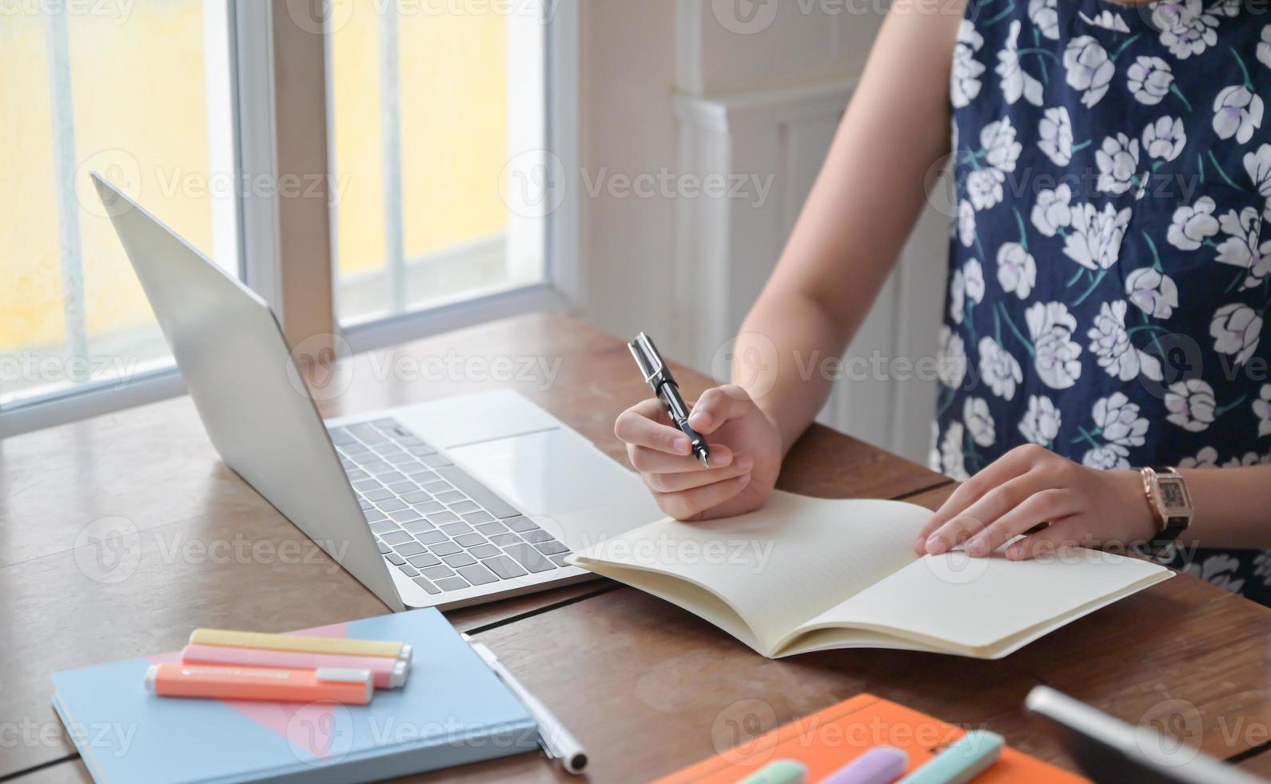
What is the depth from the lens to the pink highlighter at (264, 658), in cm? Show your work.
Edges: (181, 653), (407, 676)
Actual size parallel to the image plane ≈ 12.0 cm
Apparent size = √((407 − 181)² + (676 − 653)²) = 227 px
Focal length ≈ 2940 px
Depth = focal length × actual size ÷ apparent size = 2940 × 12.0 ÷ 227 = 155.4 cm
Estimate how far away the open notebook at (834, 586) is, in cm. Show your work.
Edges: (572, 556), (1116, 602)
Actual size parallel to the image plane ≈ 30.8 cm
Apparent size = √((1116 − 572)² + (602 − 556)²) = 546 px
Depth = focal length × actual size ÷ apparent size = 2940 × 30.8 ÷ 546 = 165.8 cm
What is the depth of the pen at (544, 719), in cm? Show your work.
Edges: (461, 635), (585, 769)
Actual size parallel to the image plane ≈ 9.6 cm
Apparent size = √((585 − 461)² + (769 − 635)²) = 183 px
Depth = focal length × actual size ÷ apparent size = 2940 × 9.6 ÷ 183 = 154.2 cm
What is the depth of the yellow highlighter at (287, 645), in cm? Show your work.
Edges: (190, 636), (411, 651)
Actual size parallel to the image plane ≈ 11.8 cm
Apparent size = √((411 − 190)² + (651 − 636)²) = 222 px
Depth = focal length × actual size ÷ apparent size = 2940 × 11.8 ÷ 222 = 156.3 cm
